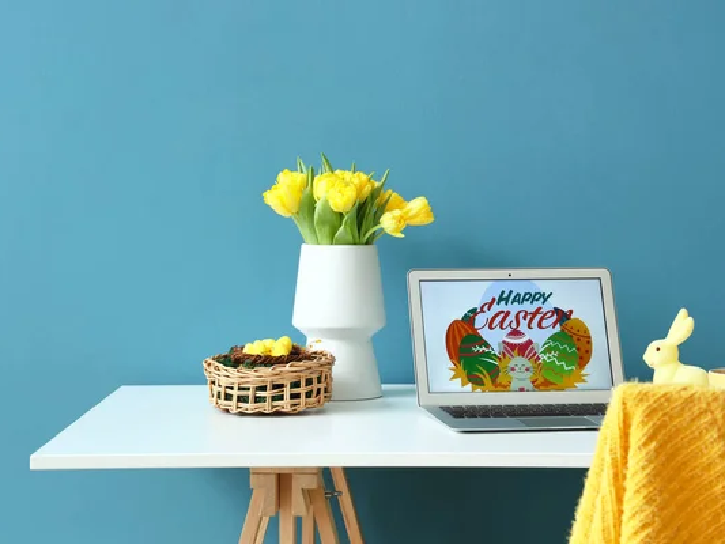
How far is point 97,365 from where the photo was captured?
180cm

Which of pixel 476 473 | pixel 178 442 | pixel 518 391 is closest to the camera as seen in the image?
pixel 178 442

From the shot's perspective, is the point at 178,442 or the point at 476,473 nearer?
the point at 178,442

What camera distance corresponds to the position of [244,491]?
1.81 m

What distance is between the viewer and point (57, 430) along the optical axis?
1.81 meters

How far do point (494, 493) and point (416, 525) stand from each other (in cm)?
15

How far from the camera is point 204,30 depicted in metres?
1.77

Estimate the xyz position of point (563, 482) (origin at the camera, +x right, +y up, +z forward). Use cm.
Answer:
(36, -37, 181)

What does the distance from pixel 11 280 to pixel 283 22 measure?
655 mm

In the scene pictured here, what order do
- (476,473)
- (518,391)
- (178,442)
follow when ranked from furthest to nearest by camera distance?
1. (476,473)
2. (518,391)
3. (178,442)

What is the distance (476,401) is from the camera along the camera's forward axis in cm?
152

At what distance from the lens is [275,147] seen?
5.84 ft

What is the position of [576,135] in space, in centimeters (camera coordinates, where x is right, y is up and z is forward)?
(37, 24, 178)

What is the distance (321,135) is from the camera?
1.78m

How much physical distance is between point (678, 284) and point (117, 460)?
1.04 meters

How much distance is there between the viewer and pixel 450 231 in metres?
1.79

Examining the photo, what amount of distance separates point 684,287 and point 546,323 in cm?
35

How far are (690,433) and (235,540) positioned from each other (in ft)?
4.12

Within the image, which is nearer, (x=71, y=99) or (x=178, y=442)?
(x=178, y=442)

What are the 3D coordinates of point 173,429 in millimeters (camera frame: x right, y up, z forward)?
(-254, -211, 1379)

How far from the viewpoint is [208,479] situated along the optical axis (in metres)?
1.81

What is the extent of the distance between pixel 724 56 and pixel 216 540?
123cm
